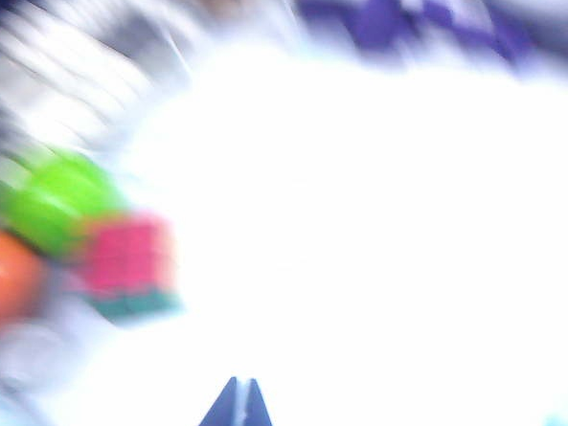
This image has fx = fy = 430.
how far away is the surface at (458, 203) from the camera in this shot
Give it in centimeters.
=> Somewhere near 37.0 cm.
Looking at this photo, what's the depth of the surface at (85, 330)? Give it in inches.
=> I'd estimate 12.4 in.
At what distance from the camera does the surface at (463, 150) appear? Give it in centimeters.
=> Around 39.8 cm.
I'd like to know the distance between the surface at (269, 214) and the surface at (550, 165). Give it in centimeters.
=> Best guess: 26.0 cm.
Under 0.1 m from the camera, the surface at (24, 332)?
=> no
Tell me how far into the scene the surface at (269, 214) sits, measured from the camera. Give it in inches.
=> Its depth is about 14.3 in.
